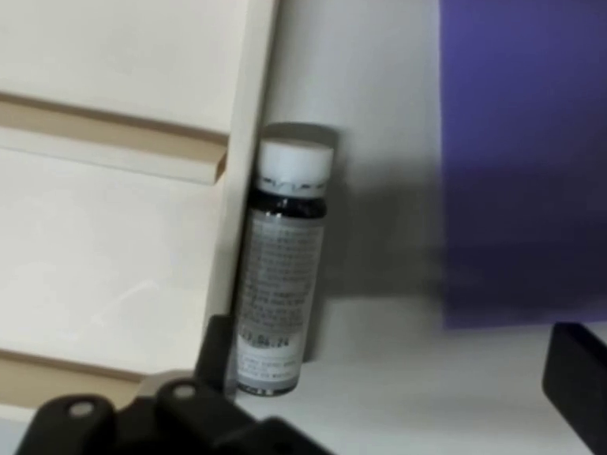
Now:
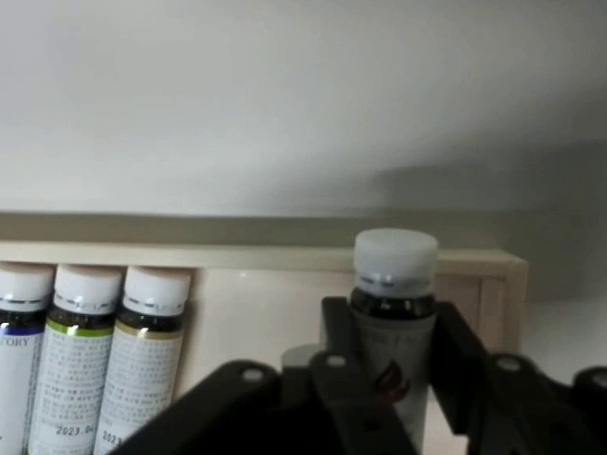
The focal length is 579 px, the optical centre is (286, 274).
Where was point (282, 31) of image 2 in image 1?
out of view
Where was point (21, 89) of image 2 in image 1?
out of view
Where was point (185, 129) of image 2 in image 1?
out of view
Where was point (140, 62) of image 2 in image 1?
out of view
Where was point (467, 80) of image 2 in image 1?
out of view
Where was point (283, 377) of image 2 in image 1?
on the gripper
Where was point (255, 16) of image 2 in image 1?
out of view
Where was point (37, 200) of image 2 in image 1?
out of view
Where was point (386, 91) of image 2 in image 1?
out of view
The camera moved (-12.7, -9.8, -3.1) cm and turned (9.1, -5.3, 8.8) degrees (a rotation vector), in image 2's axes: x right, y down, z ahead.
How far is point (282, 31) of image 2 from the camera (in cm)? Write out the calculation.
Same point in image 1: out of view, so can't triangulate
Depth ≈ 19.9 cm
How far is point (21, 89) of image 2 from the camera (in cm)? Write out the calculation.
Same point in image 1: out of view, so can't triangulate
Depth ≈ 21.0 cm
